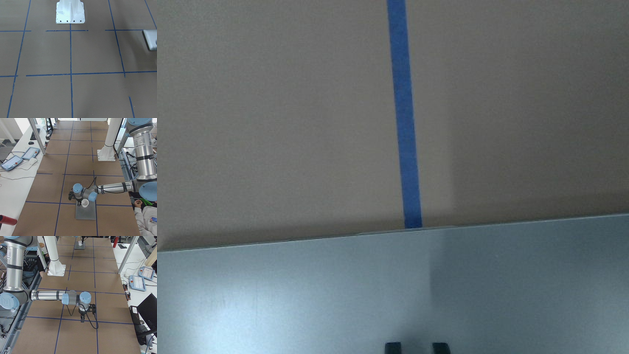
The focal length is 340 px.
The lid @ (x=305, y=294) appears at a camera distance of 19.2 cm.
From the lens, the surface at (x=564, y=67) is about 18.9 cm away.
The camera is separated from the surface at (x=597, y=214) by 19.4 cm.
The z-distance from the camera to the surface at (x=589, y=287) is 18.7 cm.
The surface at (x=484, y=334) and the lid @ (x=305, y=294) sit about 10.3 cm from each other.
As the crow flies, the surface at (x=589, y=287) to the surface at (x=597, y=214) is 4.1 cm.
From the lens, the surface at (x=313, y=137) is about 19.6 cm away.
